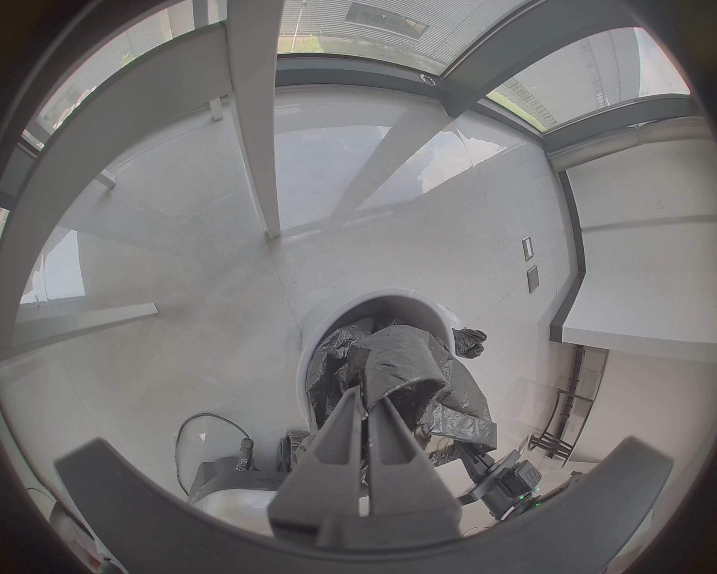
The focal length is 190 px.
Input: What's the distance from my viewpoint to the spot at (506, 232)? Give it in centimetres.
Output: 73.5 centimetres
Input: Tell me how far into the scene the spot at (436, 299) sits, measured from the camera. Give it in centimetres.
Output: 57.0 centimetres
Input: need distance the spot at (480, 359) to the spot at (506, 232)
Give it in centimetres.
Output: 57.8 centimetres
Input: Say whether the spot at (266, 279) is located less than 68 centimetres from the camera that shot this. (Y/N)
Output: Y
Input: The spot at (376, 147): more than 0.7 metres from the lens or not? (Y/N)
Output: N
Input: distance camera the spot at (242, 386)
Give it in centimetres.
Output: 37.7 centimetres
